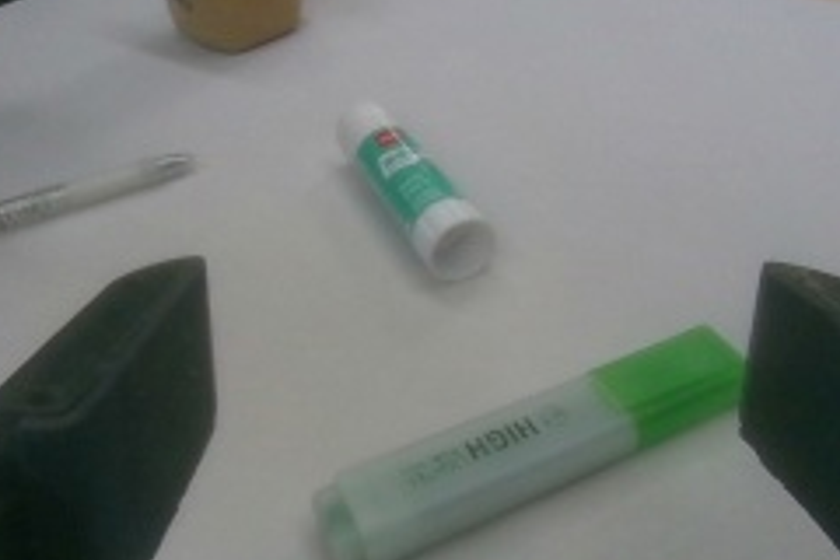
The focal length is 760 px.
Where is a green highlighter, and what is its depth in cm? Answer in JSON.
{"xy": [533, 446], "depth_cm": 19.0}
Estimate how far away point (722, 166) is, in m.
0.30
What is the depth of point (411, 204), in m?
0.26
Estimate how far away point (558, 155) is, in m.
0.32
